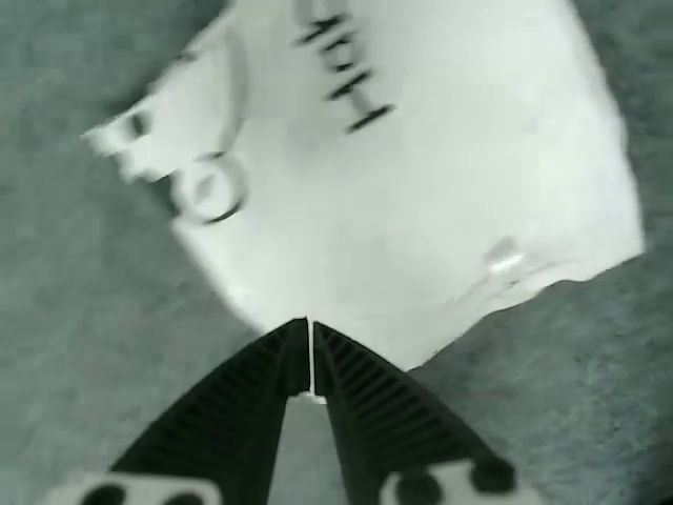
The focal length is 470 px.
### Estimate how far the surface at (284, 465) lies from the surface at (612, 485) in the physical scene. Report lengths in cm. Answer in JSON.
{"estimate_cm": 16.9}

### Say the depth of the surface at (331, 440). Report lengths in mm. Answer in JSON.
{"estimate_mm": 245}

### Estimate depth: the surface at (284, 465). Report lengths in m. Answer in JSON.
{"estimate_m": 0.250}

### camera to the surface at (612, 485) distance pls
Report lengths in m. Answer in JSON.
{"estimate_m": 0.244}

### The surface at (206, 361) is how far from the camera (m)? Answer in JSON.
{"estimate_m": 0.236}

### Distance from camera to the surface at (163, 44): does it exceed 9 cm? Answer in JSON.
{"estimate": true}

